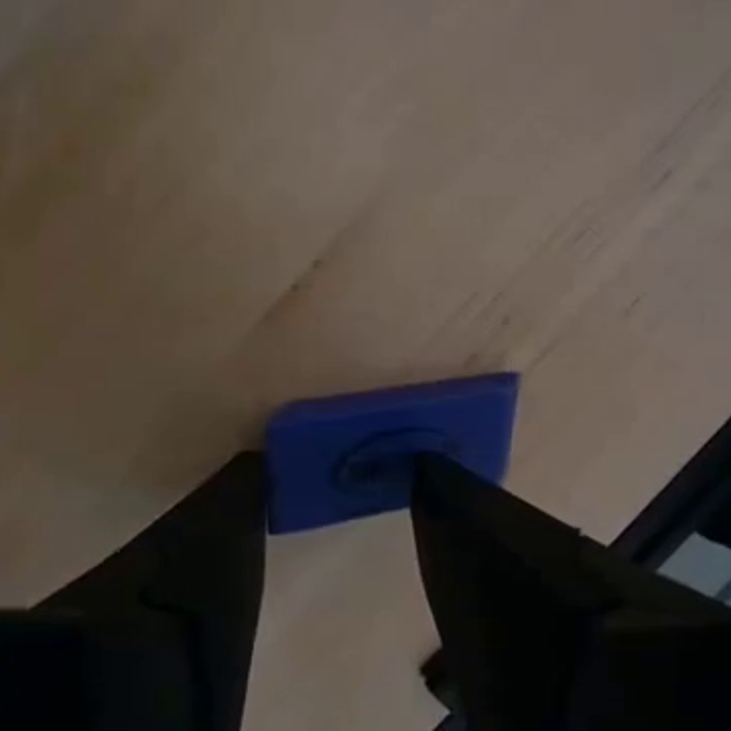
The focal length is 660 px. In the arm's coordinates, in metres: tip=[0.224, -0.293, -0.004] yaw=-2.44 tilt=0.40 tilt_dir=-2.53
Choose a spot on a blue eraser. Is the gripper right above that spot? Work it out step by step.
Blue eraser: at (344, 439)
Where the gripper would land: (347, 485)
Gap right in the image ≈ -0.003 m
Gap up in the image ≈ 0.012 m
Image right, in the arm's axes = (cos(yaw), sin(yaw)) = (cos(-2.44), sin(-2.44)) = (-0.764, -0.645)
Image up, in the arm's axes = (-sin(yaw), cos(yaw)) = (0.645, -0.764)
Move = gap right × image right + gap up × image up = -0.003 × (-0.764, -0.645) + 0.012 × (0.645, -0.764) = (0.010, -0.007) m
Target = tip + move = (0.224, -0.293) + (0.010, -0.007) = (0.234, -0.300) m
Length of the move = √(0.010² + (-0.007)²) = 0.012 m
Lined up (within 0.02 m)? 0.012 < 0.02, so yes
